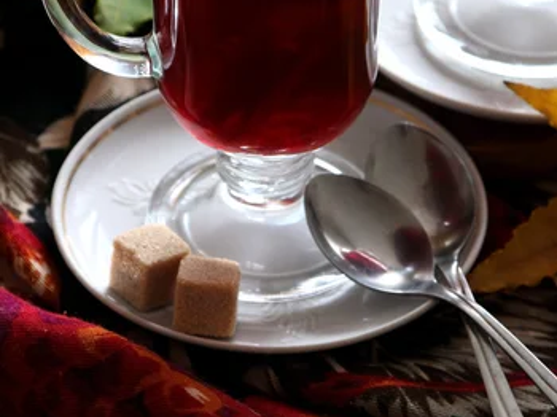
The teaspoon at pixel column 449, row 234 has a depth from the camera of 0.604m.
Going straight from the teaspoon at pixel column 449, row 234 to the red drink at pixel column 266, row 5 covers 0.092m.
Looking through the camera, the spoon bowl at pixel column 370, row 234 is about 0.599m away.
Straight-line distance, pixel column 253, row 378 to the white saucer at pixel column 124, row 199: 0.076m.
